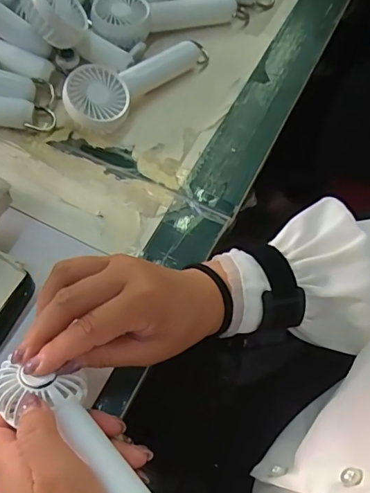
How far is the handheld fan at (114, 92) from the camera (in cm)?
41.6
